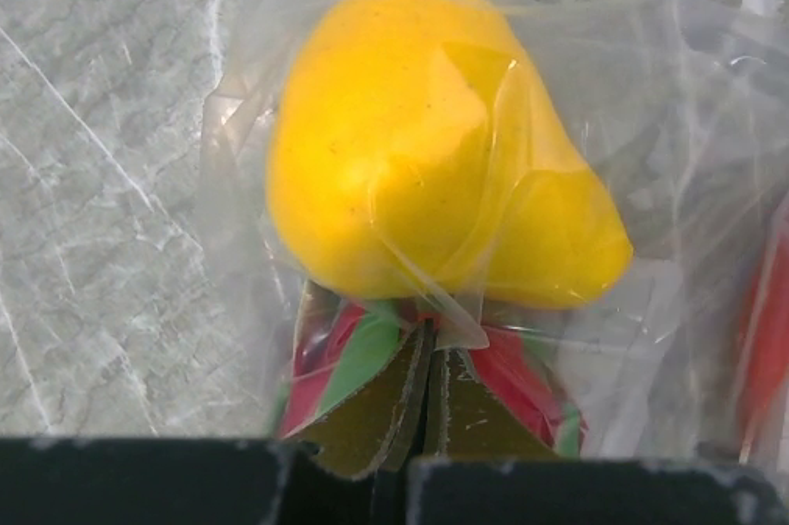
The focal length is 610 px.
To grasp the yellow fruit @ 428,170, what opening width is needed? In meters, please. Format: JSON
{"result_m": 0.063}
